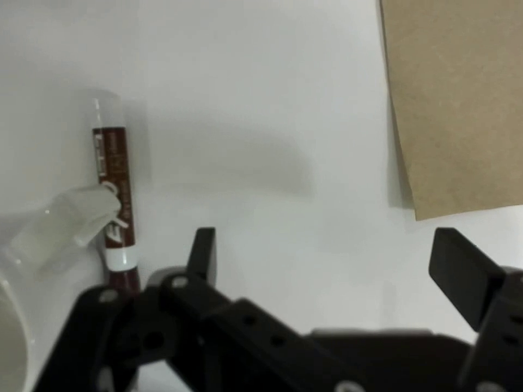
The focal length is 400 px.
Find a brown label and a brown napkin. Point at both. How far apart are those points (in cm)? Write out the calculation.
Brown label: pixel (109, 136), depth ~ 21.1 cm
Brown napkin: pixel (490, 57), depth ~ 20.1 cm
Difference across the image ~ 19.8 cm
Depth difference = 21.1 - 20.1 = 1.0 cm
Total distance = sqrt(difference across the image**2 + depth difference**2) = sqrt(19.8**2 + 1.0**2) = 19.8 cm
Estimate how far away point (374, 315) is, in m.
0.220
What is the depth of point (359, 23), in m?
0.203
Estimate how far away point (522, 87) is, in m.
0.202
